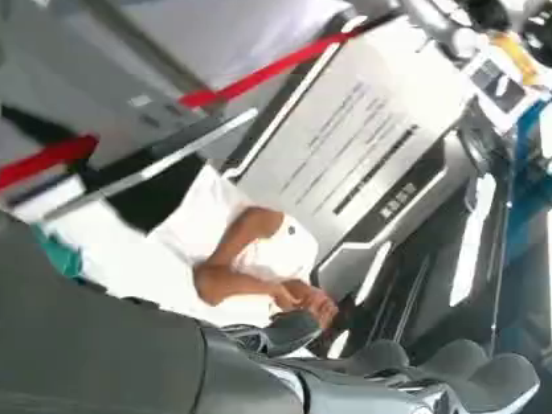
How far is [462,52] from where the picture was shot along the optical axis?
1774mm

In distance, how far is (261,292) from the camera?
2274 millimetres

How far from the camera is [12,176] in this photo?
1.276 meters

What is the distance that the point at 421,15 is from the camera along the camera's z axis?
68.78 inches

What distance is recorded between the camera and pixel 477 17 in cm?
177.9

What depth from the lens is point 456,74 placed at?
692.8 centimetres

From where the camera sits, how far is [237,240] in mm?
2287
